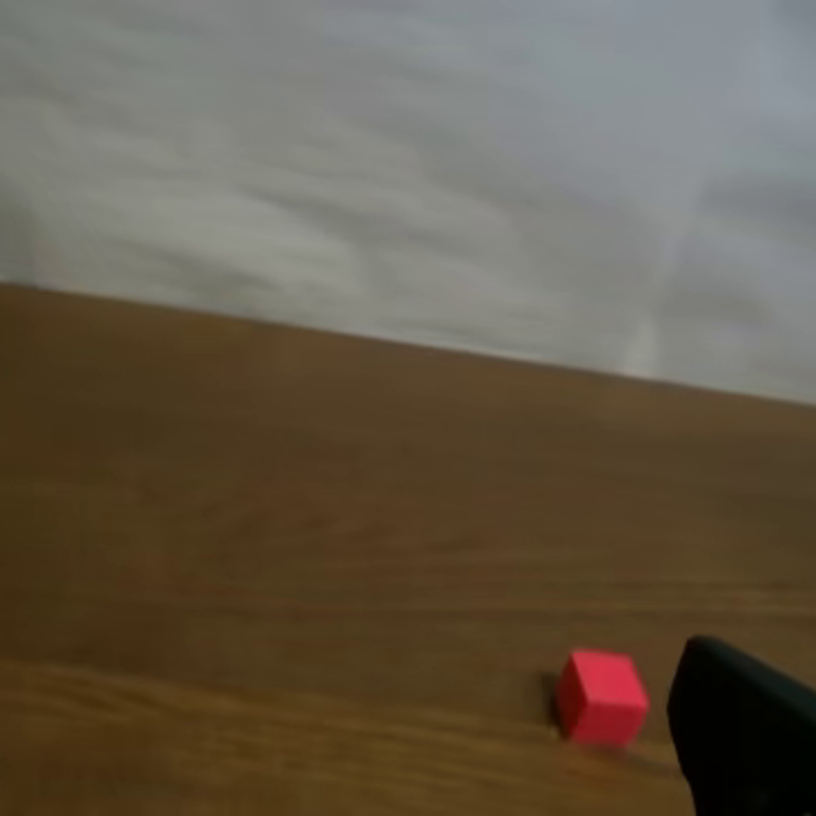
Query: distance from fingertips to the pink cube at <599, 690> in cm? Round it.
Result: Something like 25 cm.
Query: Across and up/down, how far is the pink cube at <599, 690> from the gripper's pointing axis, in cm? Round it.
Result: It's 11 cm right and 16 cm down.
